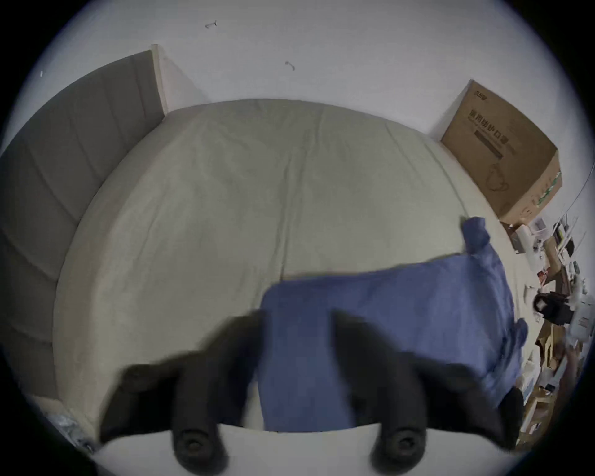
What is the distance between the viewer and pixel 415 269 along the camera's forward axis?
23.4cm

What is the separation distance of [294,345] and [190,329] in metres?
0.122

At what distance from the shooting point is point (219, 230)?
0.236 meters

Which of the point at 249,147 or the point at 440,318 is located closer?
the point at 440,318

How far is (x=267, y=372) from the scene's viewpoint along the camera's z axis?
0.497 ft

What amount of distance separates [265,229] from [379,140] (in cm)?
49.1

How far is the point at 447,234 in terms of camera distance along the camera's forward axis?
29.5 centimetres

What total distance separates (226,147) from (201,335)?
0.375 meters

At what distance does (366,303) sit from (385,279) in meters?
0.075

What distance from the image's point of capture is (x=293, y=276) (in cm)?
21.4

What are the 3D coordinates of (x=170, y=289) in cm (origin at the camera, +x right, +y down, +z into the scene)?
(-16.3, 6.5, 18.2)

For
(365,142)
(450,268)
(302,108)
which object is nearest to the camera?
(450,268)

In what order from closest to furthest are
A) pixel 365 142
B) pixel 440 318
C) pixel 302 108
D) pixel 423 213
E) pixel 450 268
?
pixel 440 318 → pixel 450 268 → pixel 423 213 → pixel 365 142 → pixel 302 108

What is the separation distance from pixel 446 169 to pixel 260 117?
2.307ft

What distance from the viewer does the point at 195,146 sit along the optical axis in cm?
34.9

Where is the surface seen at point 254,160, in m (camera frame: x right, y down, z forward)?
(-0.088, -0.159, 0.329)

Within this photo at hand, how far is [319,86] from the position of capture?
0.566 meters

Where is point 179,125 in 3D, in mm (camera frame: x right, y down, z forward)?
(-404, -390, 431)

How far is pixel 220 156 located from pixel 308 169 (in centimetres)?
19.2

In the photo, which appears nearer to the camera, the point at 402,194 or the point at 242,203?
the point at 242,203

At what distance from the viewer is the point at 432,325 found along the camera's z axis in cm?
16.2

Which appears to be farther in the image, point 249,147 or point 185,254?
point 249,147

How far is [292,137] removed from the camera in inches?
15.74
